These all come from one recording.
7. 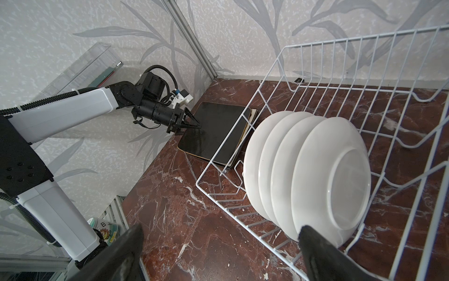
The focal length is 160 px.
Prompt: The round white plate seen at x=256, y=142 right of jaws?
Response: Yes

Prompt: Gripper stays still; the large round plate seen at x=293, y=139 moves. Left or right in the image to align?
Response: left

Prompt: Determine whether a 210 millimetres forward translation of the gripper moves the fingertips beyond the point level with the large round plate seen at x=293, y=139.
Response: Yes

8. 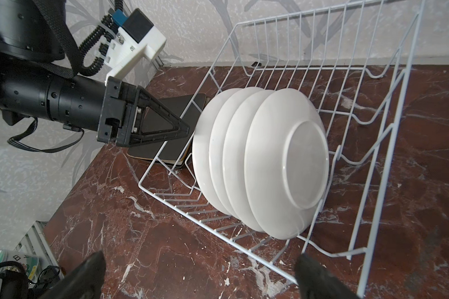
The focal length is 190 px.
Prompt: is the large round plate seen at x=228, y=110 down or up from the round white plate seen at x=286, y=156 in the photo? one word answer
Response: up

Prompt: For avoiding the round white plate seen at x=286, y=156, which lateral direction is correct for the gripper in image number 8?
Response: left

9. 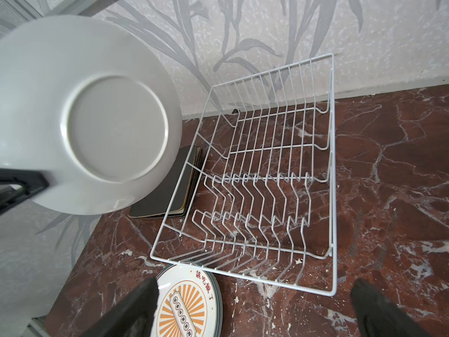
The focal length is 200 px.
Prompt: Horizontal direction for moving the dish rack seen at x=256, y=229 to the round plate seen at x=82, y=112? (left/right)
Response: left

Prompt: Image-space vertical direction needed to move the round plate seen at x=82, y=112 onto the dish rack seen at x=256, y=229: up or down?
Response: down

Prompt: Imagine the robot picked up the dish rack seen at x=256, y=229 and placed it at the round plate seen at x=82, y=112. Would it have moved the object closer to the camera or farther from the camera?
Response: closer

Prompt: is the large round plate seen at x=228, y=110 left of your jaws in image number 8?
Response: No

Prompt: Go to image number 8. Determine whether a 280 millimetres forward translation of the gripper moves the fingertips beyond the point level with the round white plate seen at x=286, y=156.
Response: Yes

